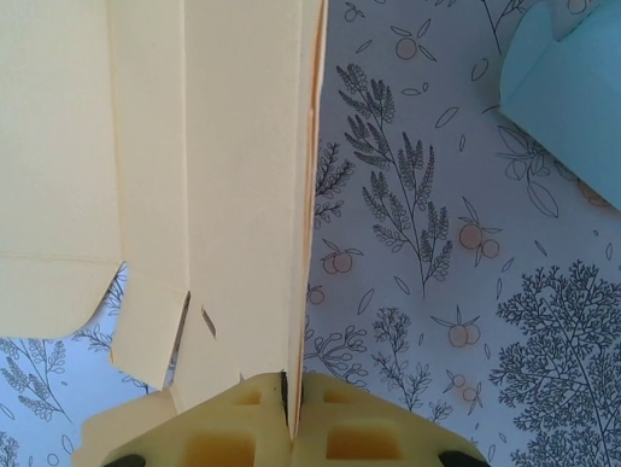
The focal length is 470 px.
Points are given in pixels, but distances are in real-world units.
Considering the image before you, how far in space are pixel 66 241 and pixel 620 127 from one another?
25.7cm

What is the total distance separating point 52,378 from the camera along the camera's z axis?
0.730 feet

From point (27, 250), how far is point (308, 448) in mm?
198

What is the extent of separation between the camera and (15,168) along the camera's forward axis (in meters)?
0.20

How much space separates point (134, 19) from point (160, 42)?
0.066 feet

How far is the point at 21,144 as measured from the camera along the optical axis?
7.90 inches

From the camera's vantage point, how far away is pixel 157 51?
17.6 centimetres

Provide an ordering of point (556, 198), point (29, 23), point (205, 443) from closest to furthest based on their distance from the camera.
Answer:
1. point (205, 443)
2. point (29, 23)
3. point (556, 198)

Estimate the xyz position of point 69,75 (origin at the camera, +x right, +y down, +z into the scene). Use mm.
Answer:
(-105, -69, 196)

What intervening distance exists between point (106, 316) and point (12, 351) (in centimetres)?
5.0

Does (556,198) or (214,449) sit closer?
(214,449)

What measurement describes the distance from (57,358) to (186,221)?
10.3cm

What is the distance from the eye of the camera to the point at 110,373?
224 millimetres

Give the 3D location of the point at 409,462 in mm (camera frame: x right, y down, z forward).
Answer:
(13, 30, 63)

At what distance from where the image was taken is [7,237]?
8.25 inches

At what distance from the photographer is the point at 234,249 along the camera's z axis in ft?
0.47

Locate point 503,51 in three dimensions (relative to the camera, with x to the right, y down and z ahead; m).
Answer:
(0.085, -0.081, 0.209)

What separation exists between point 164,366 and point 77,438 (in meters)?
0.07

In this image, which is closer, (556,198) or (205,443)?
(205,443)

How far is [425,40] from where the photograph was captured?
207 millimetres

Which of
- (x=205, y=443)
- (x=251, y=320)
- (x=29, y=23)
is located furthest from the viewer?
(x=29, y=23)

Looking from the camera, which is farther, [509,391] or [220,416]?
[509,391]

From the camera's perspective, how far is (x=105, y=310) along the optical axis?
0.22 m
